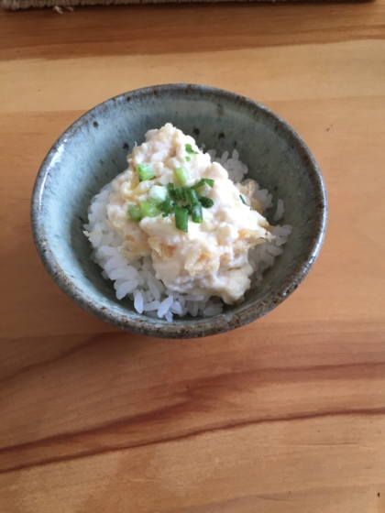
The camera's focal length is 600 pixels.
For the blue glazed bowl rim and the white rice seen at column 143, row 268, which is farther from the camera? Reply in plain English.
Probably the white rice.
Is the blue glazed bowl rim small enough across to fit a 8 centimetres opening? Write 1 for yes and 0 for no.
0
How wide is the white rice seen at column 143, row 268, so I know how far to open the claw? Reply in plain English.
That'd be about 8.5 centimetres.
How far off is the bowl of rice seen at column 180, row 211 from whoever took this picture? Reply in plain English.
It's roughly 25.2 centimetres from the lens.
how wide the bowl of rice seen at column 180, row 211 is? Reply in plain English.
Approximately 12.9 centimetres.
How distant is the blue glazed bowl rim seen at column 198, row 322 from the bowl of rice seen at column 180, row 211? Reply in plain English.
About 4.9 centimetres apart.
